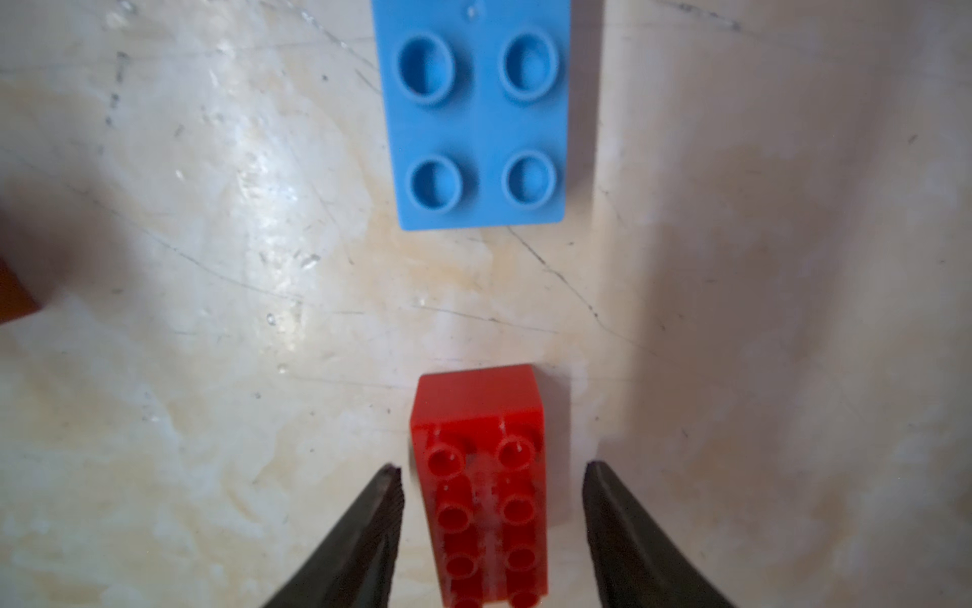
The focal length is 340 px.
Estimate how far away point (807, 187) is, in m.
0.090
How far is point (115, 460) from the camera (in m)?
0.103
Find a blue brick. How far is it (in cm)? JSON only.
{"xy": [479, 115], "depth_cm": 6.3}
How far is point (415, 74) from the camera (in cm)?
6.1
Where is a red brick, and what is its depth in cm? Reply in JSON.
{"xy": [482, 421], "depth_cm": 7.8}
